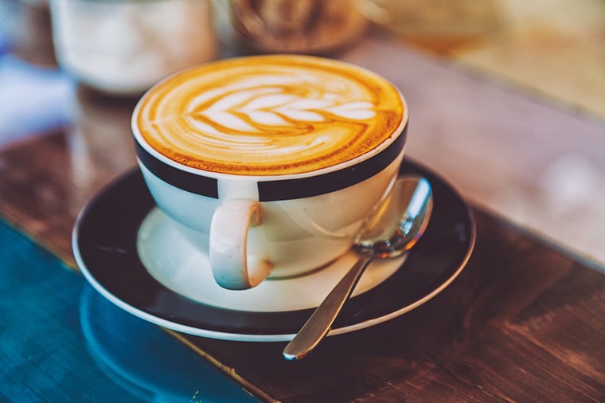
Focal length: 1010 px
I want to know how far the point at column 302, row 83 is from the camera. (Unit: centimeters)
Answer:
41 cm
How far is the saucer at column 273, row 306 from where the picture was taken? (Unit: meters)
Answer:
0.36 m
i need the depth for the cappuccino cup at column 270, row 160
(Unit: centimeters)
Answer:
35 cm
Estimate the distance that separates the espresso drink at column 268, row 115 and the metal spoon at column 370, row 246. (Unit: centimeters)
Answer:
6 cm
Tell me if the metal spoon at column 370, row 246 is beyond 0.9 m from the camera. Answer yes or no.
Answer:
no
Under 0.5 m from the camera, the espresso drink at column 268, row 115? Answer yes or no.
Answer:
yes
